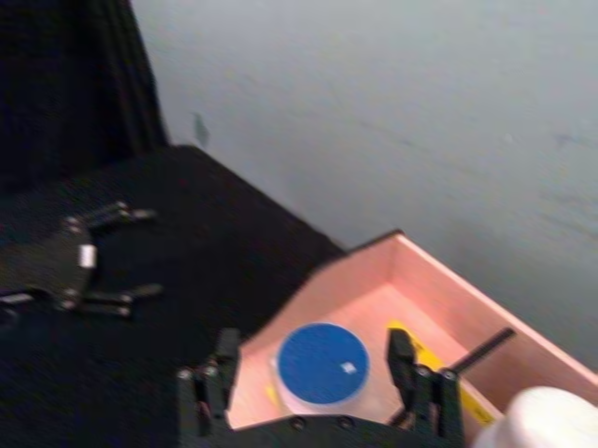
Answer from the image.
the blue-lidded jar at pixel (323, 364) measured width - 51 mm
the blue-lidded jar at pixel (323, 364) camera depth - 205 mm
